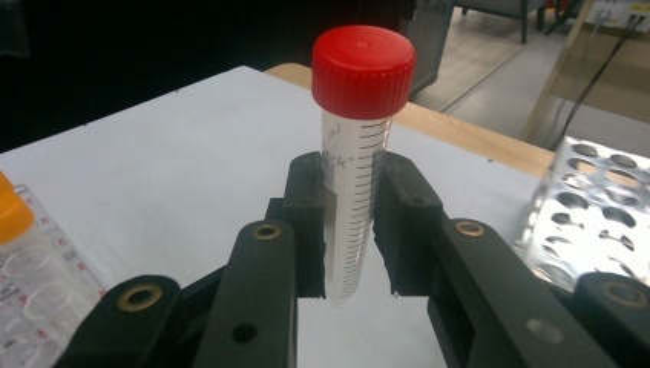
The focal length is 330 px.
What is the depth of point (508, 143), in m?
0.42
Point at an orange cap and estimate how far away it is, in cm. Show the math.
Location: (17, 216)
Endpoints: (17, 195), (17, 236)
Size in pixels = 236 - 195 = 41 px
Actual size ≈ 1.7 cm
Depth = focal length · actual size / size in pixels = 330 · 1.7 / 41 = 13.7 cm
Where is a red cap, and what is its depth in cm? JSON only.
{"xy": [364, 55], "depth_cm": 6.0}
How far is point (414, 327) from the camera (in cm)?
21.9
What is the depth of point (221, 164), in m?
0.35
